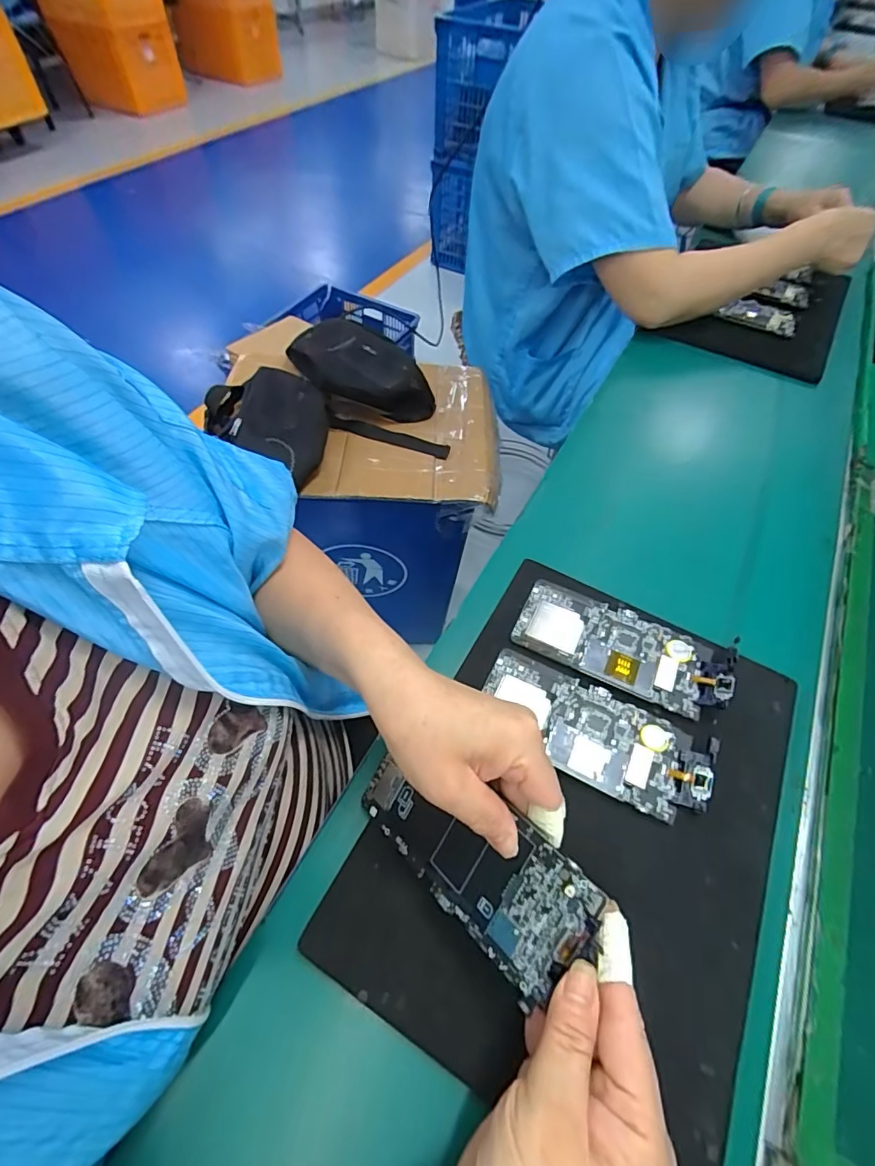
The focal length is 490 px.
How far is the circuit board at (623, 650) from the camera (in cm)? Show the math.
Edges: (523, 607), (733, 695)
Actual size: about 19.4 cm
Apparent size = sqrt((733 - 523)^2 + (695 - 607)^2) = 228 px
Depth = focal length * actual size / apparent size = 490 * 19.4 / 228 = 41.7 cm
